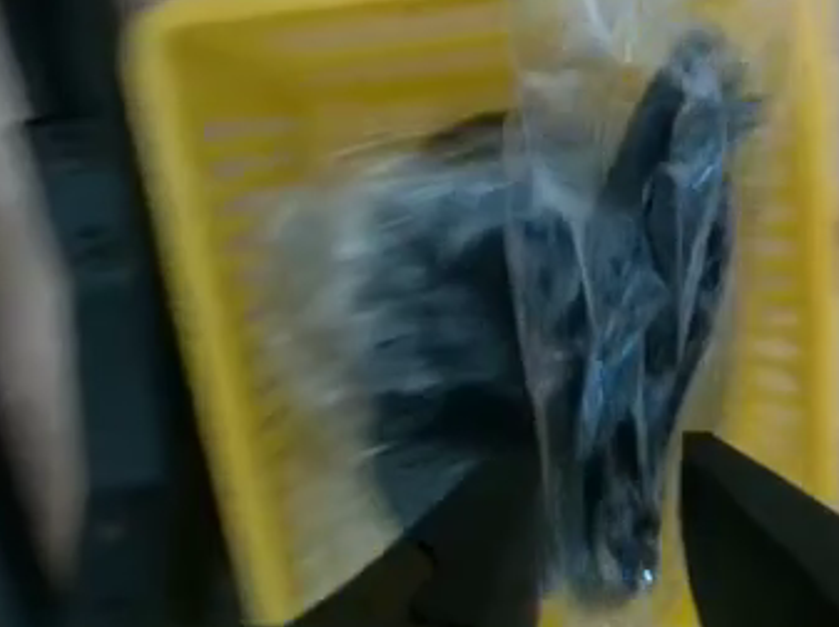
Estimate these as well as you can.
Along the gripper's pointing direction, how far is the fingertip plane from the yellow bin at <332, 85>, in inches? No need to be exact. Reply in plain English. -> Projected onto the approach axis, the distance from the fingertips to the yellow bin at <332, 85> comes to 3 inches.
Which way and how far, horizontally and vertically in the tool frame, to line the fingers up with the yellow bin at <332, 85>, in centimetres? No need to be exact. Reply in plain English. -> To center the yellow bin at <332, 85> on the tool axis, the gripper moves 5 centimetres to the left and 4 centimetres up.
